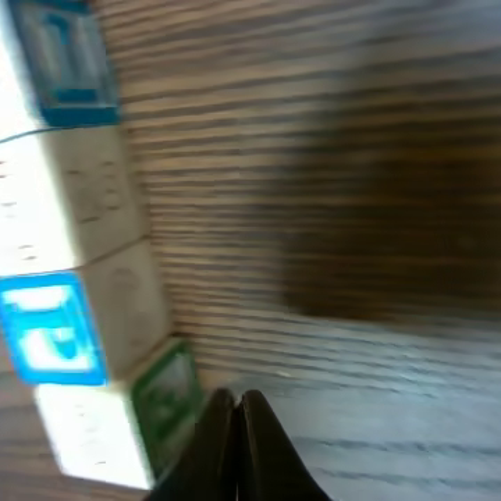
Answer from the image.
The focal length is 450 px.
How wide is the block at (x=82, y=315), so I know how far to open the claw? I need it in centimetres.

2.9 centimetres

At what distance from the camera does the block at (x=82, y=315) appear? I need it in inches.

4.2 inches

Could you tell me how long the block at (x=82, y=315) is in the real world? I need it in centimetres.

4.3 centimetres

